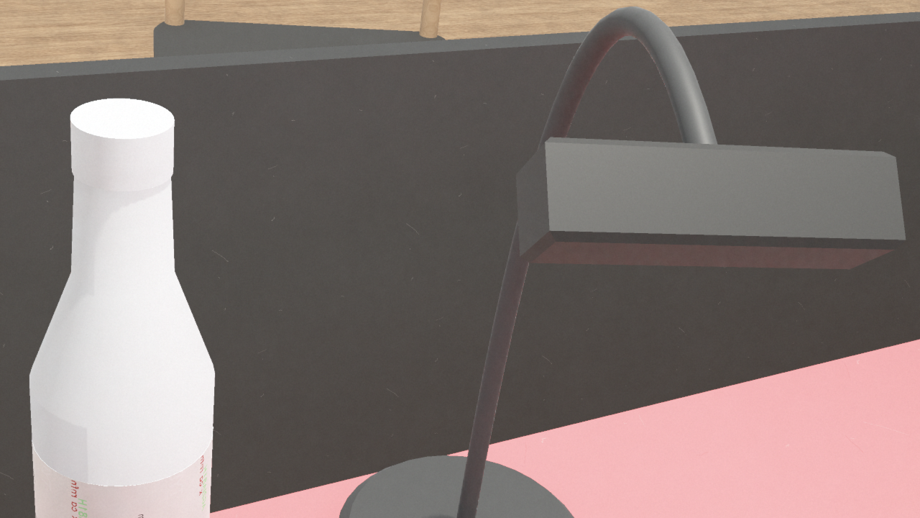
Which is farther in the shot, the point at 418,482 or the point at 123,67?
the point at 123,67

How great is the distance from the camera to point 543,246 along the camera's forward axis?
28.7cm

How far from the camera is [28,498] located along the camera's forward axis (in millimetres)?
791

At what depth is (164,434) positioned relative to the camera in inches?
15.58

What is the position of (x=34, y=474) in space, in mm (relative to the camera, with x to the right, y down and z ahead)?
(-144, 73, 416)

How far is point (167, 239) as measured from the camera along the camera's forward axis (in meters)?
0.38

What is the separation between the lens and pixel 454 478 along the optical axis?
1.890ft

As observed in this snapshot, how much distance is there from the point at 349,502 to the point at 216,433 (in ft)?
1.01

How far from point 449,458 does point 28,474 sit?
1.097ft

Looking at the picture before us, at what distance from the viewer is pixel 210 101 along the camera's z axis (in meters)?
0.72

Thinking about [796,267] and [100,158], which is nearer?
[796,267]

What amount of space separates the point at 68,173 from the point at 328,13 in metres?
2.74

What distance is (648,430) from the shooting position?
661mm

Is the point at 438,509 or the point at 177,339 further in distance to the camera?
the point at 438,509

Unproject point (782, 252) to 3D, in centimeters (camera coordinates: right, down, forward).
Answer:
(7.8, -0.2, 29.7)

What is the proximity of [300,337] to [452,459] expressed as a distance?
0.27 m

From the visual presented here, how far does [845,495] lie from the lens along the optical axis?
0.63 metres
